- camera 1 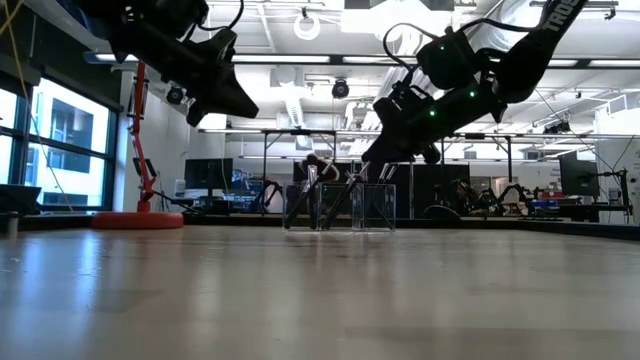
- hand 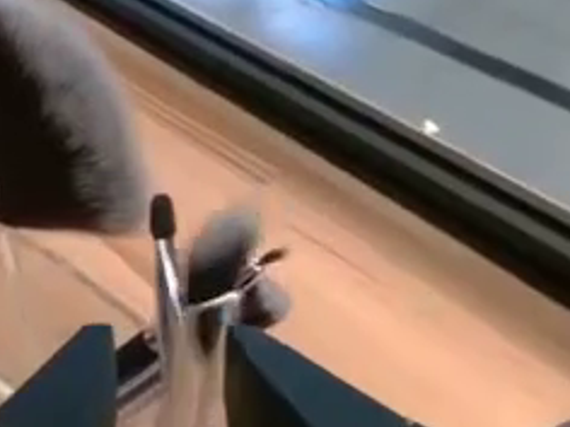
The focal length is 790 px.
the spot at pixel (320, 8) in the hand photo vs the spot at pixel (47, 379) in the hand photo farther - The spot at pixel (320, 8) in the hand photo.
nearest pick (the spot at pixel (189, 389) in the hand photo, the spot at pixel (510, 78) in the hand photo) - The spot at pixel (189, 389) in the hand photo.
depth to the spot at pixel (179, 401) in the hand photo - 131 mm.
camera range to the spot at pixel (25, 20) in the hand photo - 158 mm.
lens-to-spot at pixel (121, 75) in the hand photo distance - 372 mm.
